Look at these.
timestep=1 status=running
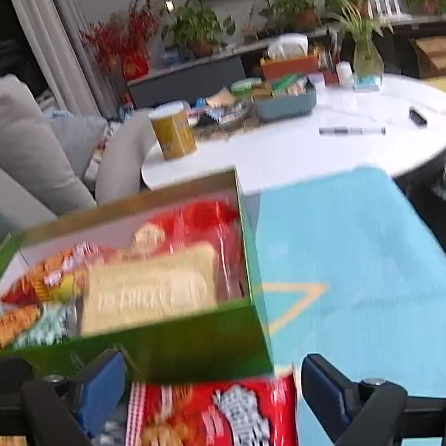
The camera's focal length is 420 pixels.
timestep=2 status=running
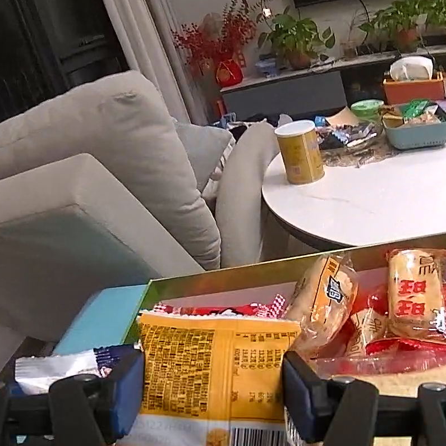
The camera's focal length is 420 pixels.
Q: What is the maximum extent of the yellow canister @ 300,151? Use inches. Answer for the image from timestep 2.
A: 5in
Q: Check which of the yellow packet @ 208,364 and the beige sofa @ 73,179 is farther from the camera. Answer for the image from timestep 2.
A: the beige sofa
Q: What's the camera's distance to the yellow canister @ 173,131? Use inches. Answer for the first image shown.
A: 35in
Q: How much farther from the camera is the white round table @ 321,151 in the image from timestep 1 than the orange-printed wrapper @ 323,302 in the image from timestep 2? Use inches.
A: 19in
